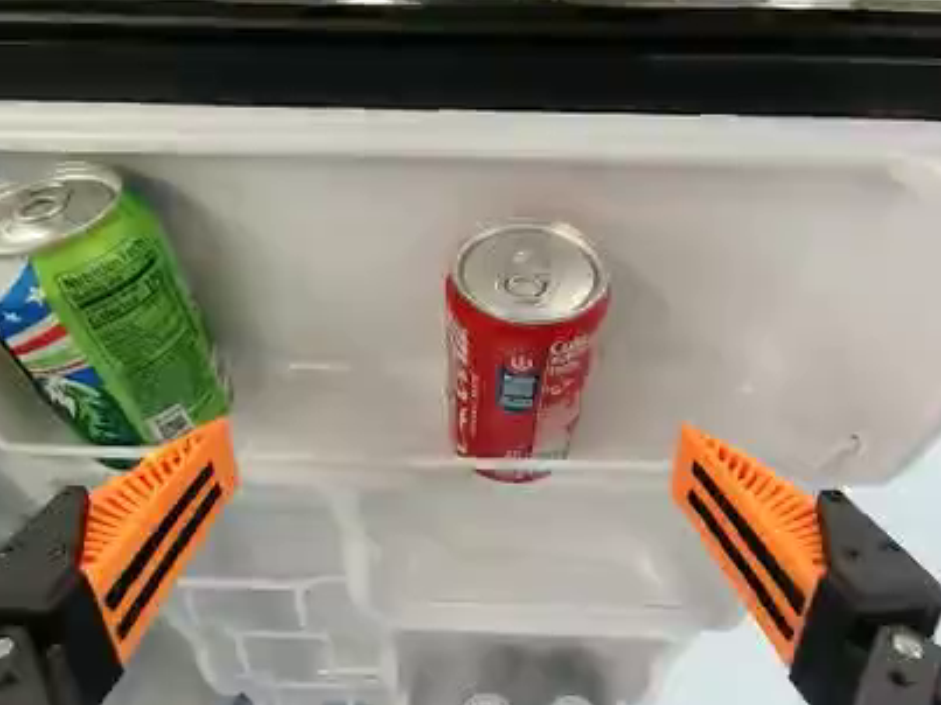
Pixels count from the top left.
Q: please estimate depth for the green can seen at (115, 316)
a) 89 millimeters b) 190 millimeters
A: b
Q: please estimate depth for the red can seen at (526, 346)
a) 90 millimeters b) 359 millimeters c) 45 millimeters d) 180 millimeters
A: d
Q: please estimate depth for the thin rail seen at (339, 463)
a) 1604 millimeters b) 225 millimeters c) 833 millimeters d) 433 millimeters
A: b
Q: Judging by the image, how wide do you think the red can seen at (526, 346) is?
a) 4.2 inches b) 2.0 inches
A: b
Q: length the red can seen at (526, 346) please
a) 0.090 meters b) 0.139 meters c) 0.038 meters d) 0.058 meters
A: a
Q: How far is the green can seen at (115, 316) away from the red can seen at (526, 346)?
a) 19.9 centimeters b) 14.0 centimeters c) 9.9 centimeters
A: b
